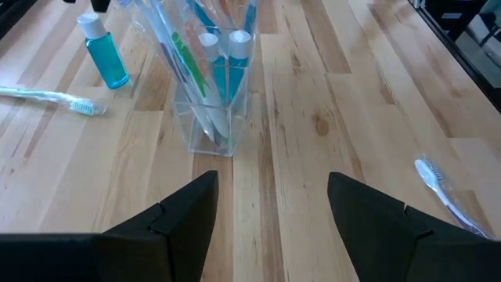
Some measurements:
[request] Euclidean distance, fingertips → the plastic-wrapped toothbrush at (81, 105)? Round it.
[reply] 0.30 metres
